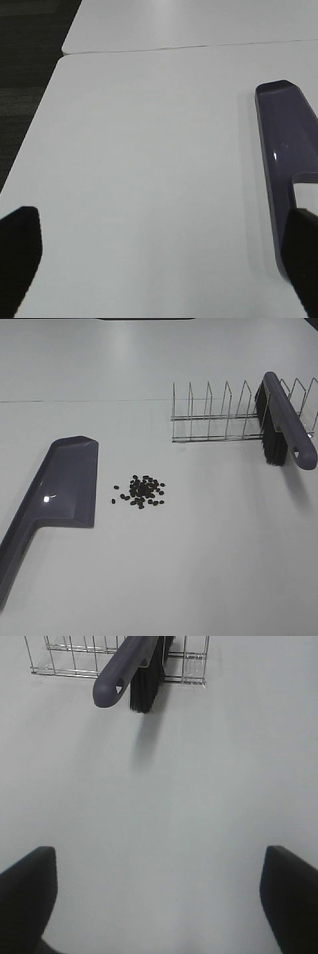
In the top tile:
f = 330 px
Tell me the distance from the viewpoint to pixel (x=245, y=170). Around 44.6cm.
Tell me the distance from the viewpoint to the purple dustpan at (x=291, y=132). Around 46.4cm.
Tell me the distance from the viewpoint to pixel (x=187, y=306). Around 34.6cm.
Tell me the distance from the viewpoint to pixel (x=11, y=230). Around 9.9cm.
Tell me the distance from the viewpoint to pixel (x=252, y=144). Around 47.3cm.
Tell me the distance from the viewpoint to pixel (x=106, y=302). Around 35.6cm.
